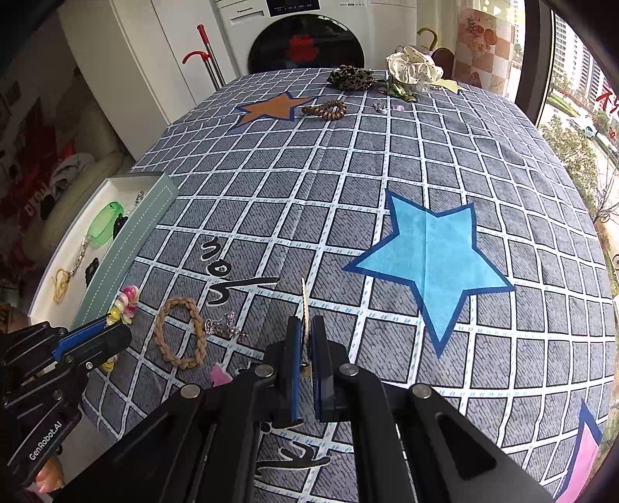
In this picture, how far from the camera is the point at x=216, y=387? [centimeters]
about 7.4 centimetres
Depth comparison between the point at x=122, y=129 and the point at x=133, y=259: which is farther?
the point at x=122, y=129
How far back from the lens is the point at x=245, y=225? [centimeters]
about 20.2 centimetres
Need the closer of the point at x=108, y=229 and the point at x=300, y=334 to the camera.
the point at x=300, y=334
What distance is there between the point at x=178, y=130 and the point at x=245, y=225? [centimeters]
about 34.2 centimetres
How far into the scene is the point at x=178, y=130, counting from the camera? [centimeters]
about 36.8 centimetres
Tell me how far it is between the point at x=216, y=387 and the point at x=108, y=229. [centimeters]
about 29.0 centimetres
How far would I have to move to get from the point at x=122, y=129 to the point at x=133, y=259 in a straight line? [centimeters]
about 90.8 centimetres
